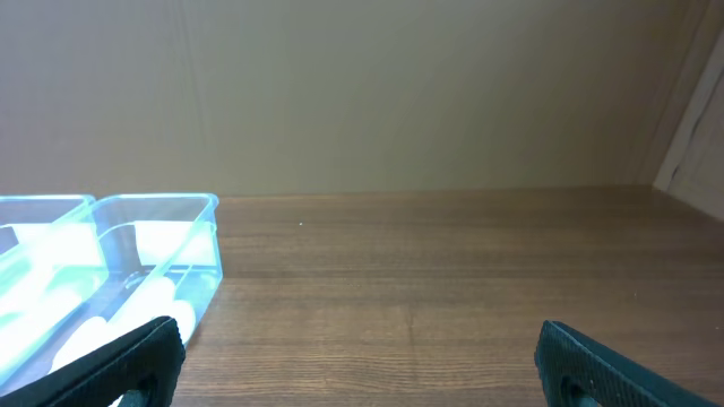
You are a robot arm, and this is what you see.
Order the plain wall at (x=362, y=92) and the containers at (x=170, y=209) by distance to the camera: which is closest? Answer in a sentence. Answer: Of the plain wall at (x=362, y=92) and the containers at (x=170, y=209), the one in front from the camera's view is the containers.
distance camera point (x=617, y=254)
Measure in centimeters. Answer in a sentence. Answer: Along the camera's viewing axis, point (x=617, y=254) is 45.5 cm out.
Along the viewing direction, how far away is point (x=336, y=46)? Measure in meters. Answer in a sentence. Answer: Looking through the camera, point (x=336, y=46) is about 0.527 m away.
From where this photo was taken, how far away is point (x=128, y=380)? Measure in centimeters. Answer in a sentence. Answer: Along the camera's viewing axis, point (x=128, y=380) is 7.4 cm out.
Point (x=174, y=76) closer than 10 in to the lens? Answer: No
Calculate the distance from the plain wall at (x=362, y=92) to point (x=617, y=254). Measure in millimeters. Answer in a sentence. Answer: The segment joining the plain wall at (x=362, y=92) and point (x=617, y=254) has a length of 407 mm.
